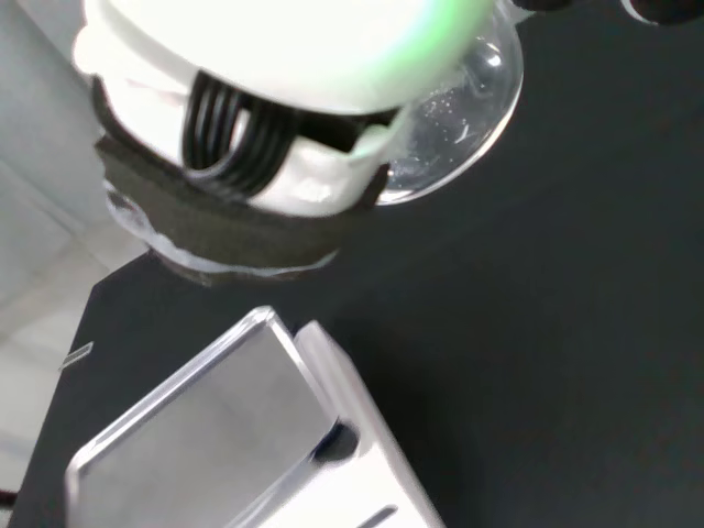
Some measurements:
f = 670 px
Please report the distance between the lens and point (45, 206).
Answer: About 1183 mm.
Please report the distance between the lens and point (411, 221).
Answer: About 574 mm.
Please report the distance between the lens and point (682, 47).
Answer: About 520 mm.
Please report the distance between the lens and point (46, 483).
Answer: About 635 mm.
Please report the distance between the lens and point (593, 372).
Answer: About 382 mm.
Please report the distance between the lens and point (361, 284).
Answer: About 553 mm.
